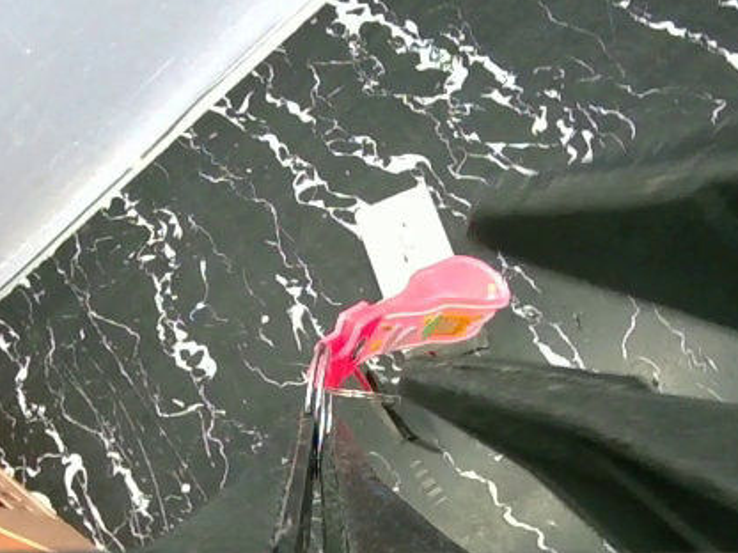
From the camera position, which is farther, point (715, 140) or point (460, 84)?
point (460, 84)

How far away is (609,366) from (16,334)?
0.471m

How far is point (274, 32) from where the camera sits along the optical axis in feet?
2.037

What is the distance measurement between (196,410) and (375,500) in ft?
1.447

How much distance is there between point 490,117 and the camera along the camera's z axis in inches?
20.99

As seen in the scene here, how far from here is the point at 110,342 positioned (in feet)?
1.791

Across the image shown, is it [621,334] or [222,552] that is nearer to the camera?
[222,552]

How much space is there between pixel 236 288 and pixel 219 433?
4.45 inches

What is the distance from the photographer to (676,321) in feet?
1.457

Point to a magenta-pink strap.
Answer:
[421,307]

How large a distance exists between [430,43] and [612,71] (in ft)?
0.467

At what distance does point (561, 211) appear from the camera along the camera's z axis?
0.412ft

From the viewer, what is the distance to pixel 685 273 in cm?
12.7

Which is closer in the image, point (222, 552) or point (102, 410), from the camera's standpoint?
point (222, 552)

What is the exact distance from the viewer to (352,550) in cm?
7.1

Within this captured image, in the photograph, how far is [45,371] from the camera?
55.2 cm

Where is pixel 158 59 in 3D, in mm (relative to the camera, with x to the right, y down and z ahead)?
(-177, -182, 587)

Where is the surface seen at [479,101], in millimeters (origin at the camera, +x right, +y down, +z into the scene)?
(83, -131, 541)
